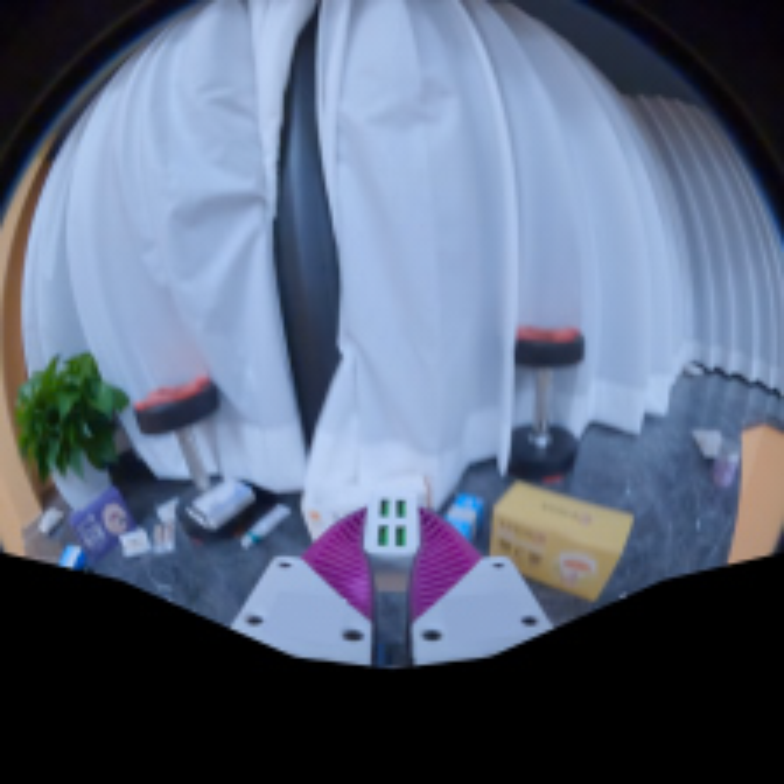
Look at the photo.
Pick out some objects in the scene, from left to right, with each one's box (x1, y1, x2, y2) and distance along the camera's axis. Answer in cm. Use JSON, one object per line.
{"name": "black red stool", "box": [133, 378, 276, 542], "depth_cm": 35.9}
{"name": "white plastic packet", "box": [192, 480, 256, 532], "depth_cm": 43.8}
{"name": "white tube", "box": [242, 504, 290, 550], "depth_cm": 45.7}
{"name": "blue small box", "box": [444, 494, 483, 542], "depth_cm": 40.9}
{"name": "yellow cardboard box", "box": [490, 483, 634, 602], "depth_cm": 25.2}
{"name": "black red stool", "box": [508, 326, 584, 480], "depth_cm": 53.0}

